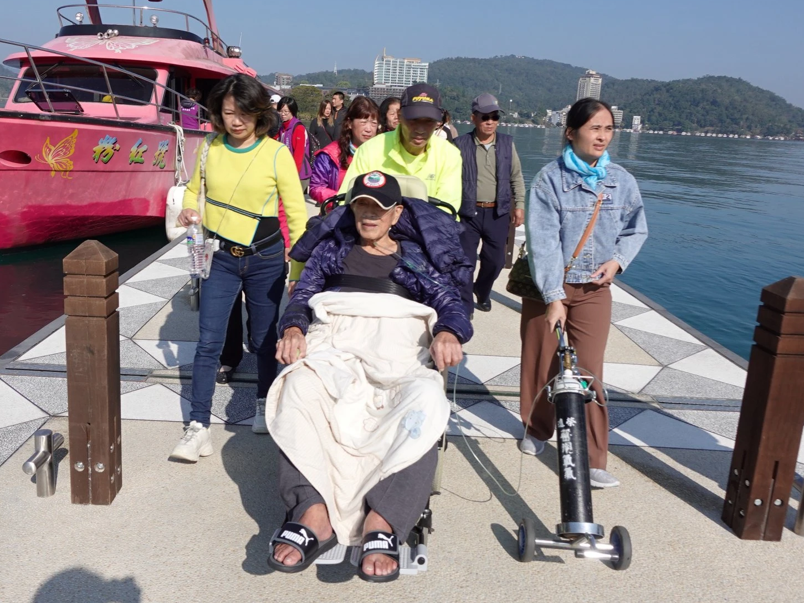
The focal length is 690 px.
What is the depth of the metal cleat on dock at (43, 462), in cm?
301.4
